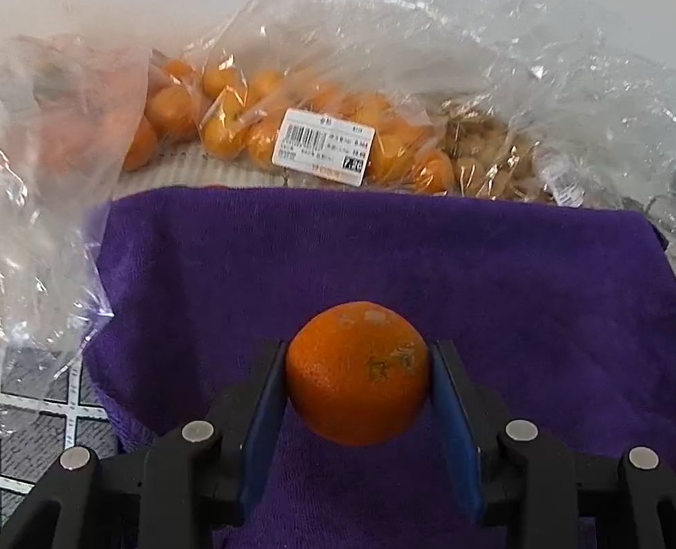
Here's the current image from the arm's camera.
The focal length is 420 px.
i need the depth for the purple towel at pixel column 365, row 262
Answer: About 22.0 centimeters
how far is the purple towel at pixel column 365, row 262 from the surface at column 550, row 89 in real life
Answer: About 20.4 centimeters
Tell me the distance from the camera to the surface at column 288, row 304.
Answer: About 20.2 centimeters
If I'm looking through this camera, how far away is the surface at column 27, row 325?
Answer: About 15.8 centimeters
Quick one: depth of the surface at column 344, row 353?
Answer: About 10.5 centimeters
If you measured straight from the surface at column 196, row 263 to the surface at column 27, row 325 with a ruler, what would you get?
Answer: About 9.1 centimeters
